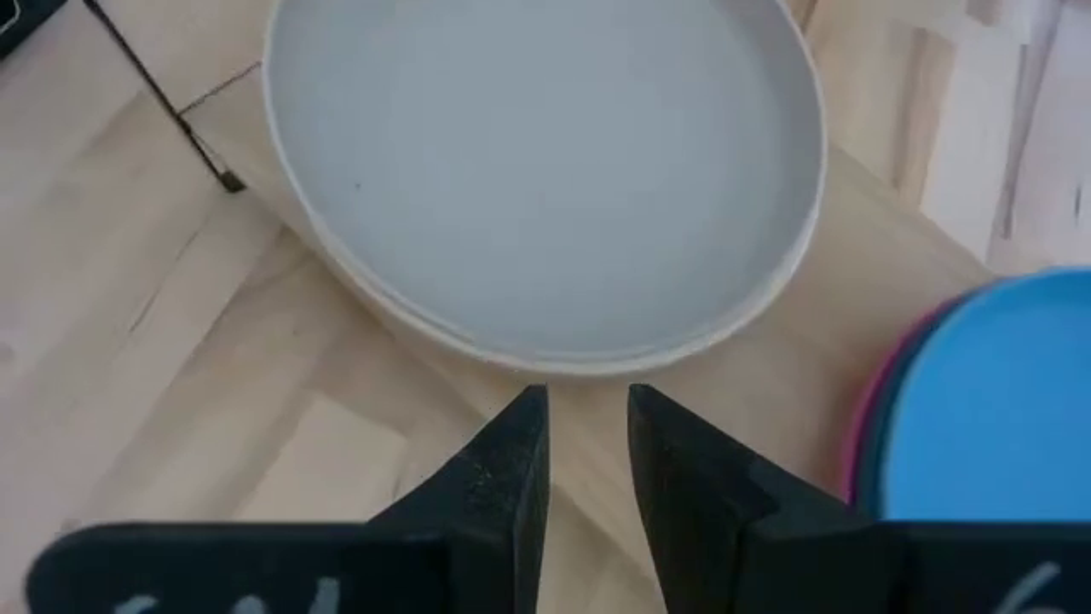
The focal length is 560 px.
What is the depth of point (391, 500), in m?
0.211
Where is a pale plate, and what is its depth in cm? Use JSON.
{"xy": [546, 171], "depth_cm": 19.7}
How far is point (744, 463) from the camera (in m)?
0.072
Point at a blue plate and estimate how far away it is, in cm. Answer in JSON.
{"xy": [999, 401], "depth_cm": 18.9}
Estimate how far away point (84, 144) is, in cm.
23.4
